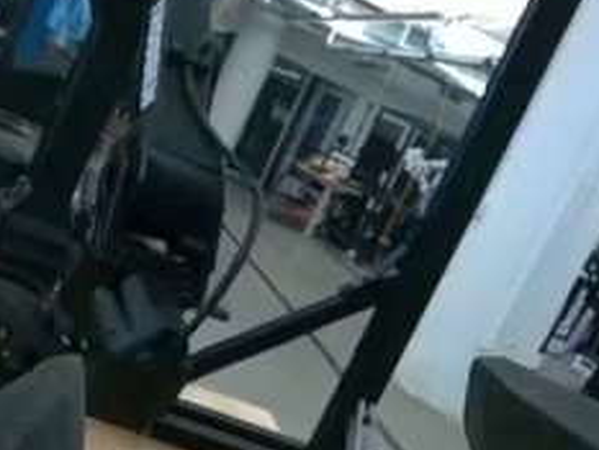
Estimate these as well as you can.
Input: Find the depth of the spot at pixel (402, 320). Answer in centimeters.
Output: 84.6
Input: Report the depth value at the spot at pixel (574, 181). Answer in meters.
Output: 4.406
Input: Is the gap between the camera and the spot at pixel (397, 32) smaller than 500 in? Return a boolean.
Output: true
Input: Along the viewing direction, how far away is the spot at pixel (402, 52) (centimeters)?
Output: 559.8
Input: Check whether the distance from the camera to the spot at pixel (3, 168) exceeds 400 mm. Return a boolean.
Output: true
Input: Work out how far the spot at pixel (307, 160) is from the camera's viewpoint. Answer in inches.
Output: 215.6
